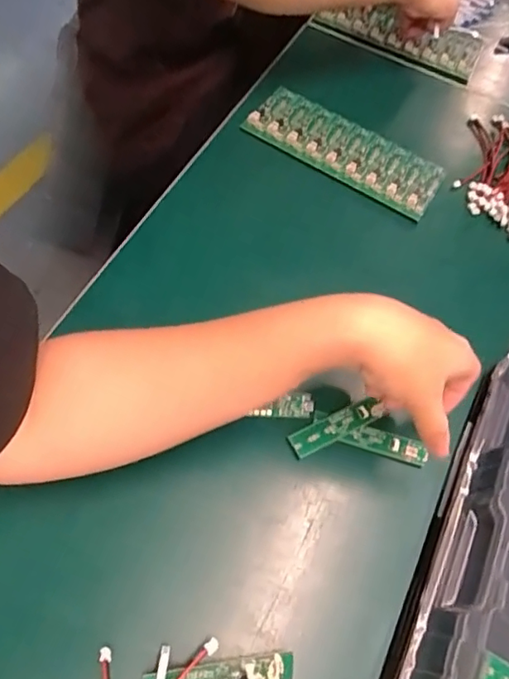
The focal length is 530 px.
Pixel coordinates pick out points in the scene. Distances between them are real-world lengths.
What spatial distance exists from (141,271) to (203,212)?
5.85 inches

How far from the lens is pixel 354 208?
0.53 meters

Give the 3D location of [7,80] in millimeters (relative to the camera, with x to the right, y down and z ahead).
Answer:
(-800, -834, 1757)

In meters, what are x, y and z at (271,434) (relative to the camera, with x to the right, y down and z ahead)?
(0.012, 0.068, 0.366)

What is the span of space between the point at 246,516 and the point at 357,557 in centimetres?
8.5

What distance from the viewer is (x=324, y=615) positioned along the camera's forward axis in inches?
12.72

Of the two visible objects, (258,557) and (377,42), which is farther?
(377,42)

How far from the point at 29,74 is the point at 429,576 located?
1907mm

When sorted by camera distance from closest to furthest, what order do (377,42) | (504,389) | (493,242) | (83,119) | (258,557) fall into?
1. (258,557)
2. (504,389)
3. (493,242)
4. (377,42)
5. (83,119)

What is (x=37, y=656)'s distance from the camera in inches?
11.12

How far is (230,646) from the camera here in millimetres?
297

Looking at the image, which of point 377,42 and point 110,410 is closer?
point 110,410

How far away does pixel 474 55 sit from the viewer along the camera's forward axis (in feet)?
2.12

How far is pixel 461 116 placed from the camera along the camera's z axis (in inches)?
24.12

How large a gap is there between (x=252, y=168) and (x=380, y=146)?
0.13 metres

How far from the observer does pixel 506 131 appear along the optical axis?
586 millimetres

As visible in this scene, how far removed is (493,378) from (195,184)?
40.4cm

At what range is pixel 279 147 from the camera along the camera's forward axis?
52.4 centimetres

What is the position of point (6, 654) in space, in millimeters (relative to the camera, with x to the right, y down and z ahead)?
(-137, 175, 281)

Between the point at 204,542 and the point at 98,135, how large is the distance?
30.11 inches

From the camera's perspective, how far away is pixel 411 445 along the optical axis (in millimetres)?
373

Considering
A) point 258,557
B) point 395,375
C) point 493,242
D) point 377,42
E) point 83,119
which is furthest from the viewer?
point 83,119

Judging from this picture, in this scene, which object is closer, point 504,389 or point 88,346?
point 88,346
